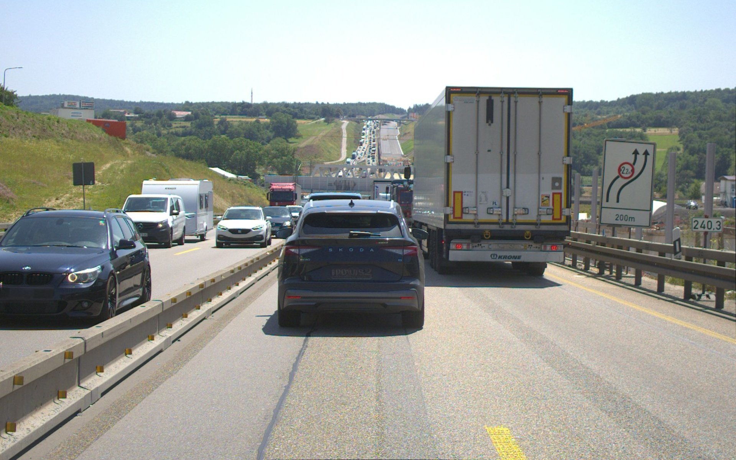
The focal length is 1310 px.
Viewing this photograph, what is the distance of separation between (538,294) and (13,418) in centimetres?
1632

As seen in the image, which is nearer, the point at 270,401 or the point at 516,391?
the point at 270,401

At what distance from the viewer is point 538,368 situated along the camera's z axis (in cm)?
1255

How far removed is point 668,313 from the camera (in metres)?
19.4

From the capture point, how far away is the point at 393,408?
32.7ft

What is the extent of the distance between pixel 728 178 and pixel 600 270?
10.1m

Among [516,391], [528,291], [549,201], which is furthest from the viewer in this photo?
[549,201]

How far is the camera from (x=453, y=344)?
1472 centimetres

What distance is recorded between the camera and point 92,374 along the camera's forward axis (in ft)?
32.1

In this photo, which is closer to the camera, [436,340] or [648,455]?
[648,455]

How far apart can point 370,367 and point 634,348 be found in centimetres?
365

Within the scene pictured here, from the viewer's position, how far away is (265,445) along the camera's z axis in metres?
8.41

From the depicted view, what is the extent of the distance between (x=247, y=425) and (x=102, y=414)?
1.15m

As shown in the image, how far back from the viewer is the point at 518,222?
86.3 feet

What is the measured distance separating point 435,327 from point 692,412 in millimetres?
6099

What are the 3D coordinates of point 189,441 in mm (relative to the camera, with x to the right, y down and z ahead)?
(-1131, 1385, 8465)

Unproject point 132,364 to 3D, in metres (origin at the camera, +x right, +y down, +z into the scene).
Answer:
(-2.02, 1.20, 11.41)

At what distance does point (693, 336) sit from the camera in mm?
16135

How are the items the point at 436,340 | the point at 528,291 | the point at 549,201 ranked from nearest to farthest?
the point at 436,340 < the point at 528,291 < the point at 549,201

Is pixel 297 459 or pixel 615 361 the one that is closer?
pixel 297 459

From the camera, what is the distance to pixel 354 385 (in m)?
11.1

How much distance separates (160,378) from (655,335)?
23.1ft

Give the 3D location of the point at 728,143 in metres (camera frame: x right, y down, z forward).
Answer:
(10.95, -2.45, 39.69)
